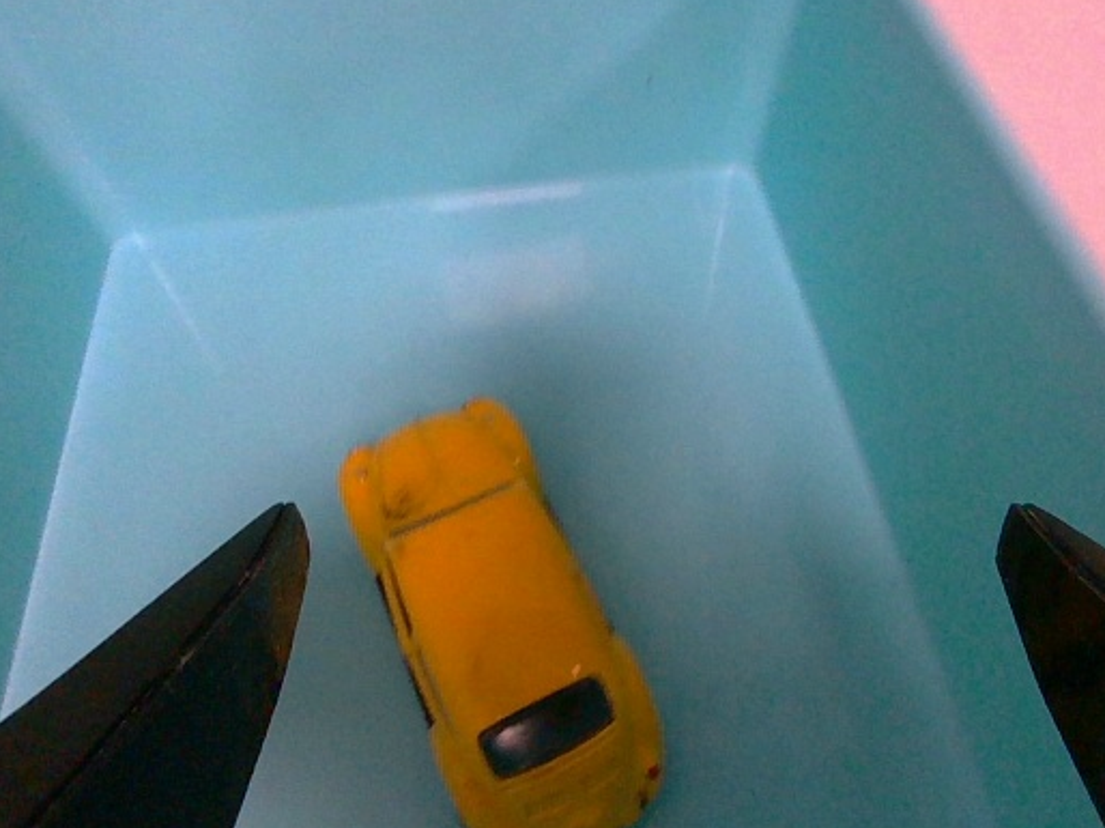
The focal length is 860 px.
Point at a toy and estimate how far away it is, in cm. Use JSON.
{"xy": [501, 620], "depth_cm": 17.3}
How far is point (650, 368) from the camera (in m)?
0.249
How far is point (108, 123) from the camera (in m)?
0.256
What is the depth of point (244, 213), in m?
0.286
